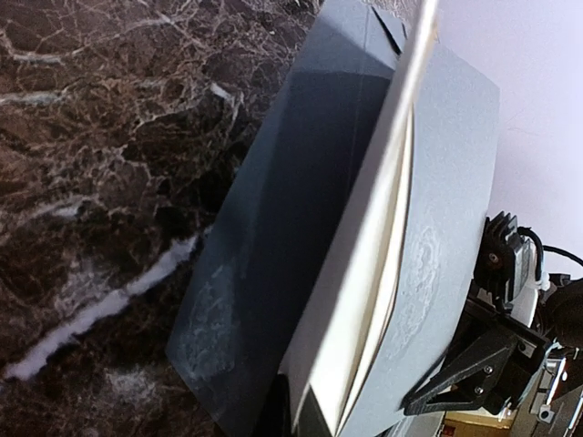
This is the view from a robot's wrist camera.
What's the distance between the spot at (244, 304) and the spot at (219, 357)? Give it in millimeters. I'd say 20 mm.
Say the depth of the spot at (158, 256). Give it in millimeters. 82 mm.
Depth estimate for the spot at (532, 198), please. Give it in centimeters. It's about 56.4 cm away.
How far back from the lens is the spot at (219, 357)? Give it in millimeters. Approximately 90 mm.
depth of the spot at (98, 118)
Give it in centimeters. Depth: 6.7 cm.
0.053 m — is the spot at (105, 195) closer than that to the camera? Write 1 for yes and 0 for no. 0
